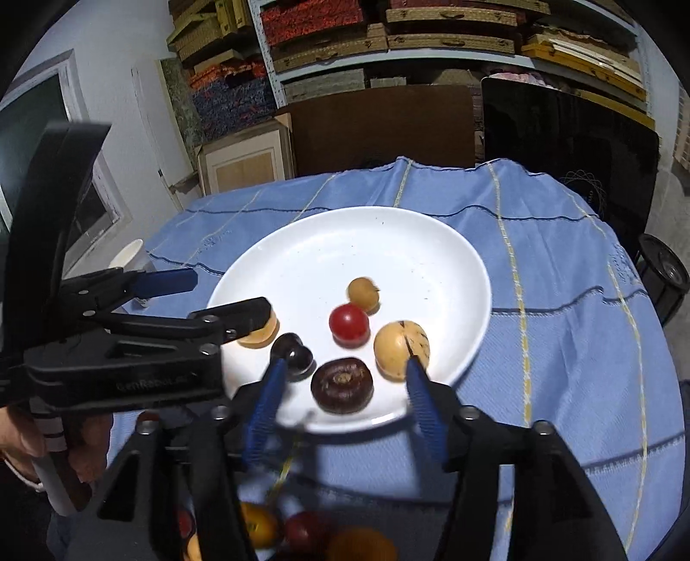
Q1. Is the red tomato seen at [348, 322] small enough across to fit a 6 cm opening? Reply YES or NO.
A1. YES

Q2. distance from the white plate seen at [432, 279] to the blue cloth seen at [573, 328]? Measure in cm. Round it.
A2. 14 cm

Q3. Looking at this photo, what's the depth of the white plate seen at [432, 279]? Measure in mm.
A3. 244 mm

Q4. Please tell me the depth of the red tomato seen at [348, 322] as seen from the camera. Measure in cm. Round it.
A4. 20 cm

